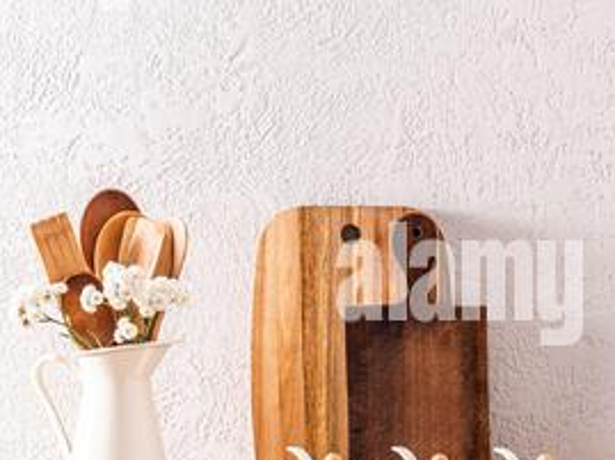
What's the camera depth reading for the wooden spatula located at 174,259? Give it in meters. ~1.83 meters.
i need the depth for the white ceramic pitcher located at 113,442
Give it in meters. ~1.78 meters.
